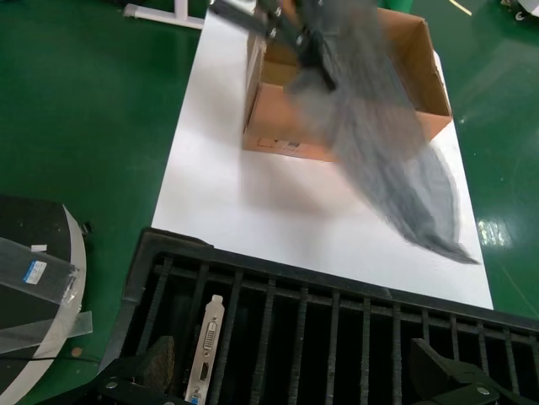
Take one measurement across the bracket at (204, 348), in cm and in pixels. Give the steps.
True span ≈ 2.1 cm
Opposite edges: (196, 347), (216, 351)
Span in pixels = √((216 - 196)² + (351 - 347)²) = 20 px
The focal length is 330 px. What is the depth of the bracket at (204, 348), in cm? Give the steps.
Distance = focal length × true span / span in pixels = 330 × 2.1 / 20 = 34.6 cm
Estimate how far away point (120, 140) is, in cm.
133.2
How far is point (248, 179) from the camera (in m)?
0.580
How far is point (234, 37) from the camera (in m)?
0.721
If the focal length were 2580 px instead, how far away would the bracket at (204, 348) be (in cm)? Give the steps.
Distance = focal length × true span / span in pixels = 2580 × 2.1 / 20 = 270.9 cm
